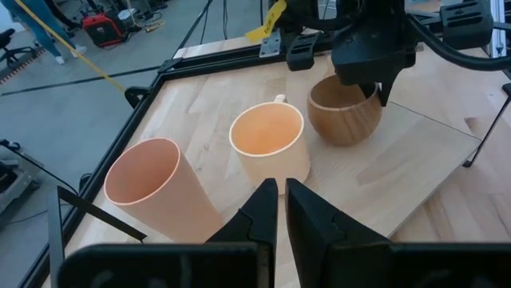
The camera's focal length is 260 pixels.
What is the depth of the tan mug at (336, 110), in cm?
32.3
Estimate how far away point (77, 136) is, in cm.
226.2
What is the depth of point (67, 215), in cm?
43.4
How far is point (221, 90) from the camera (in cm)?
61.5
